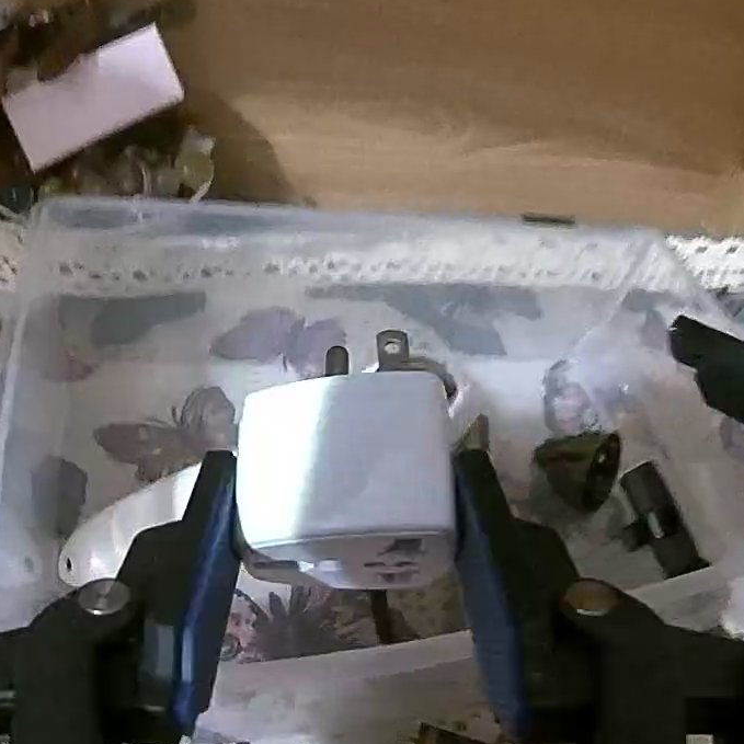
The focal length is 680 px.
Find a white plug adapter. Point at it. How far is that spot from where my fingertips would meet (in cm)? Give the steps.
Where the fingertips would meet: pixel (347, 476), depth ~ 13.1 cm
White plug adapter: pixel (344, 474), depth ~ 10.5 cm
Forward = object depth - fingertip depth = 10.5 - 13.1 = -2.6 cm
Right of the fingertips ~ 0.0 cm
Down from the fingertips ~ -0.7 cm
Distance = sqrt(forward**2 + right**2 + down**2) = sqrt((-2.6)**2 + 0.0**2 + (-0.7)**2) = 2.7 cm
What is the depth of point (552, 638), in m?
0.07
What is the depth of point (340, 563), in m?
0.11
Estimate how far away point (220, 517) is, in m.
0.10
